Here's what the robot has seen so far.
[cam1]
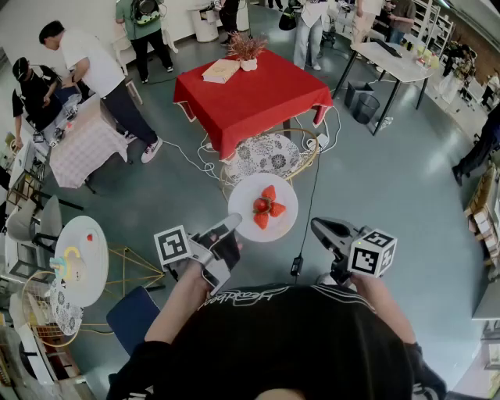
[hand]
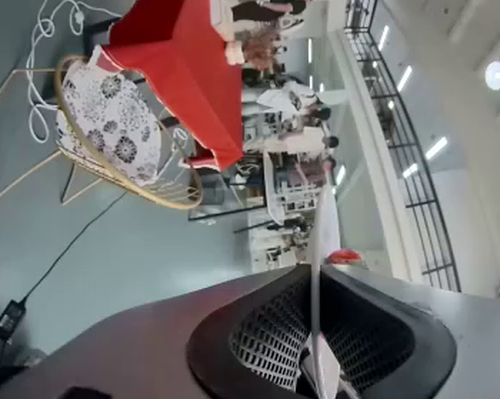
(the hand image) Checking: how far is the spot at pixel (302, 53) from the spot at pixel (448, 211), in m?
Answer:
5.47
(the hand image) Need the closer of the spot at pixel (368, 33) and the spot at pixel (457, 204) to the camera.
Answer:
spot at pixel (457, 204)
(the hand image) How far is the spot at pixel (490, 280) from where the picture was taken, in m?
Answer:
2.57
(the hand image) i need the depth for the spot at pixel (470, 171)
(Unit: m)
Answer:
2.83
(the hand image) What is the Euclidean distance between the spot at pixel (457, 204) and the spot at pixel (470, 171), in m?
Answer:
0.75
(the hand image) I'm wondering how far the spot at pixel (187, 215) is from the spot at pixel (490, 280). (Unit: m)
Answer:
5.38
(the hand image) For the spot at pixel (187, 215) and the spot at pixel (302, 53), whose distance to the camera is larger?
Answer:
spot at pixel (302, 53)
